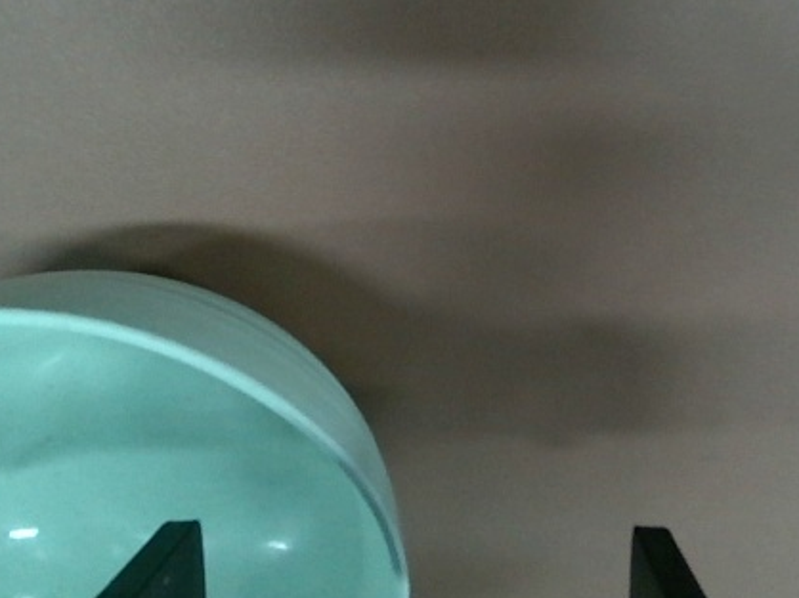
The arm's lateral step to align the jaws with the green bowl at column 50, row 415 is 96 mm to the left.
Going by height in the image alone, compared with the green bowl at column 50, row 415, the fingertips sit lower.
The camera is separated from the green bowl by 187 mm.
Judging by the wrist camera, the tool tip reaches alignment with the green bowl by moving up.
